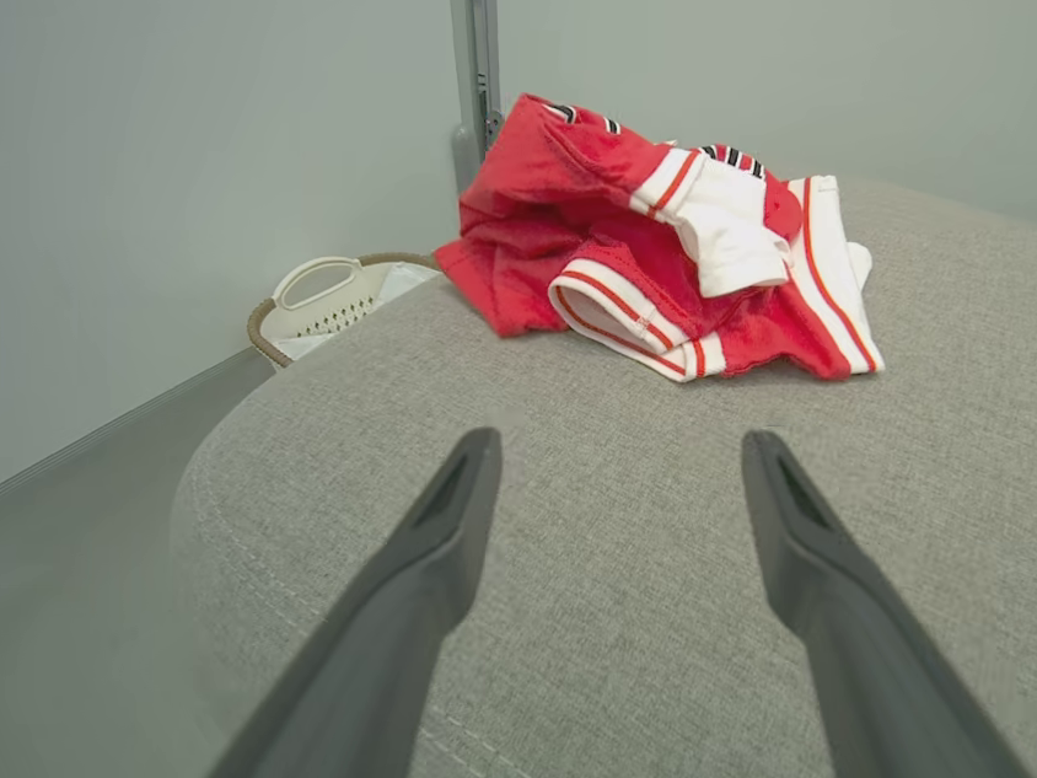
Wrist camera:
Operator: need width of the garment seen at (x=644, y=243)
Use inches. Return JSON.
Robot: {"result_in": 3.9}
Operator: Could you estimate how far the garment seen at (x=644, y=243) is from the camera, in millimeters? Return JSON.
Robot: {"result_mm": 259}
